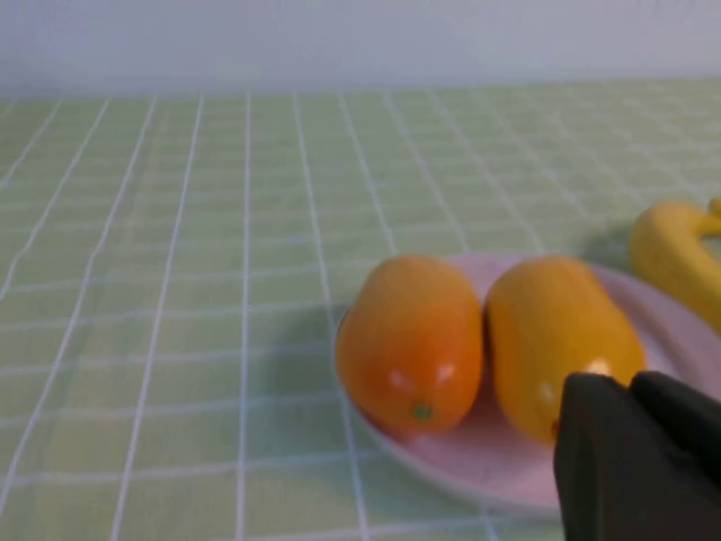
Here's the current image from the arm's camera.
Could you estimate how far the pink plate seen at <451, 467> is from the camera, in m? 0.29m.
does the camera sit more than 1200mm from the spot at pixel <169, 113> Nope.
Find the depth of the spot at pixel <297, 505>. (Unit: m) 0.28m.
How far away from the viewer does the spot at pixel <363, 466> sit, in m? 0.29m.
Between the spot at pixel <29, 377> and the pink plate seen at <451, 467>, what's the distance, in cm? 22cm.
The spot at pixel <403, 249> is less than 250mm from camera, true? Nope.
